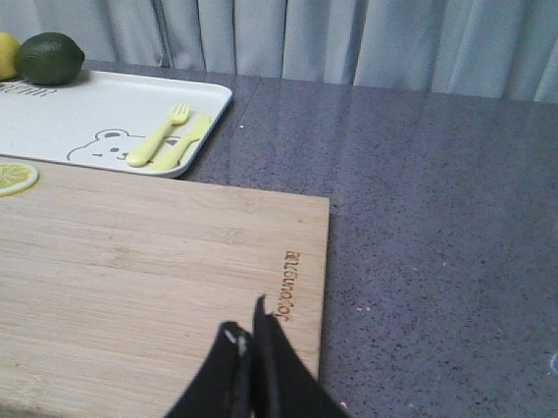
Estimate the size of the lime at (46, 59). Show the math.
Real size ≈ 8.7 cm
Edge pixels: (15, 59), (83, 59)
Size in the image = 83 - 15 = 68 px
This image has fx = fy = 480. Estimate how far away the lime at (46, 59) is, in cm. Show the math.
Distance = focal length * real size / size in the image = 480 * 8.7 / 68 = 61.4 cm
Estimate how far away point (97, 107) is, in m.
0.60
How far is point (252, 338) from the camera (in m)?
0.10
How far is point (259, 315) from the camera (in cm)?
27.0
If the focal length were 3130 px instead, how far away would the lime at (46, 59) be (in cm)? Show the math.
Distance = focal length * real size / size in the image = 3130 * 8.7 / 68 = 400.5 cm
